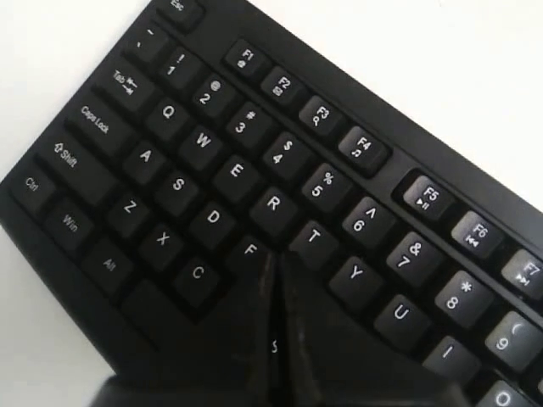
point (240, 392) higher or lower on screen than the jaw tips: lower
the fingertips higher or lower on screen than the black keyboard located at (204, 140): lower
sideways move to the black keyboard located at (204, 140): 3 centimetres left
